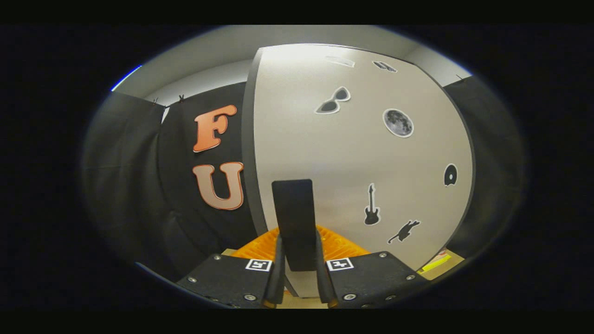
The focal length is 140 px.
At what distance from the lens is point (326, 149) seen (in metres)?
0.155

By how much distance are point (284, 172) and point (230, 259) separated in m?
0.116

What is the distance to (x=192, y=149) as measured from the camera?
24.75 inches

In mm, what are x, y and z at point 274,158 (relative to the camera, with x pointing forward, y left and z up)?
(158, 25, 25)

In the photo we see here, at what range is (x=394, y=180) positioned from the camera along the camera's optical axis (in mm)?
150

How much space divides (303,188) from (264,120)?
0.108m

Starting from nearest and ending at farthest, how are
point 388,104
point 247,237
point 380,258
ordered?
1. point 380,258
2. point 388,104
3. point 247,237

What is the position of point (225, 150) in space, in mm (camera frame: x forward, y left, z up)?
(677, 389, 167)

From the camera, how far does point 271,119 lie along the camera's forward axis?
6.11 inches

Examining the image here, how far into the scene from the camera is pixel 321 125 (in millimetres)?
153

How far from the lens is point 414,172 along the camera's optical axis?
0.146 metres

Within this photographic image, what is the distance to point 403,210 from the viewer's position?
0.152 metres

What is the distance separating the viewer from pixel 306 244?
0.119m

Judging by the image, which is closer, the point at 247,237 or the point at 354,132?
the point at 354,132

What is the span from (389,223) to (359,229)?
0.050 m

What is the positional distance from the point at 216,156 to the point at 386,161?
774 mm

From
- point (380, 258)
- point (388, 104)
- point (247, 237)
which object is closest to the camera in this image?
point (380, 258)

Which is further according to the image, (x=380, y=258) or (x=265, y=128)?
(x=265, y=128)

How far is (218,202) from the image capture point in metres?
0.711

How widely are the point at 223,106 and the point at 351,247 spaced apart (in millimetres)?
898

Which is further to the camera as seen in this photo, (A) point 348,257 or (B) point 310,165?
(B) point 310,165

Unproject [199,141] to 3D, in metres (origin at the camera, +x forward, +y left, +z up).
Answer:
(0.629, 0.564, 0.242)

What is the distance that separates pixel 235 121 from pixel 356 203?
76.1cm
